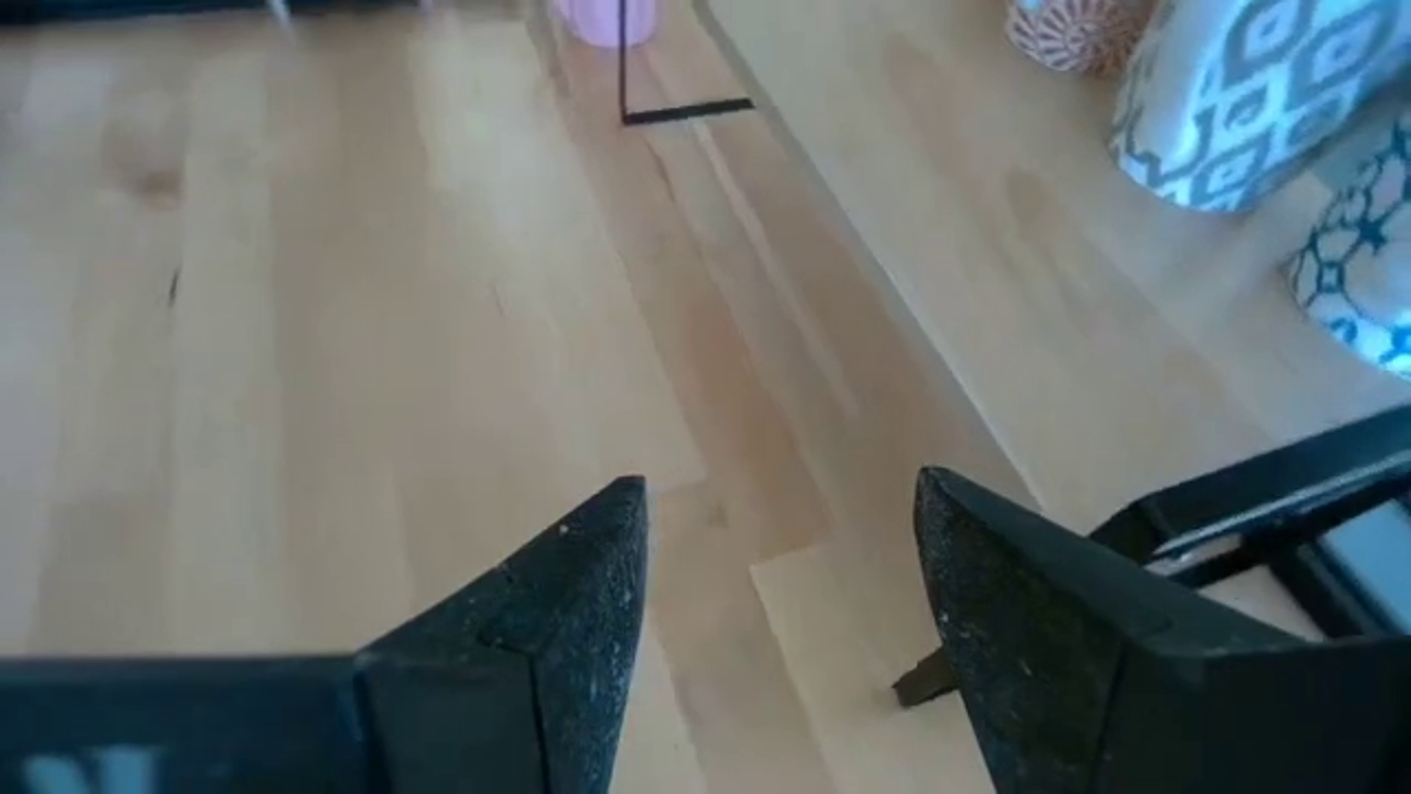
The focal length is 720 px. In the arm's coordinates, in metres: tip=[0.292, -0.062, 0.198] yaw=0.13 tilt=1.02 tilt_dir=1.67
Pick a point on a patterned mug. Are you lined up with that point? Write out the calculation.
Patterned mug: at (1350, 272)
Where the gripper would land if lowered straight down: (699, 777)
Offset right in the image ≈ 0.188 m
Offset up in the image ≈ 0.112 m
Image right, in the arm's axes = (cos(yaw), sin(yaw)) = (cos(0.13), sin(0.13)) = (0.992, 0.130)
Image up, in the arm's axes = (-sin(yaw), cos(yaw)) = (-0.130, 0.992)
Move = offset right × image right + offset up × image up = 0.188 × (0.992, 0.130) + 0.112 × (-0.130, 0.992) = (0.172, 0.136) m
New position = tip + move = (0.292, -0.062) + (0.172, 0.136) = (0.464, 0.074) m
Length of the move = √(0.172² + 0.136²) = 0.219 m
Lined up (within 0.02 m)? 0.219 ≥ 0.02, so no
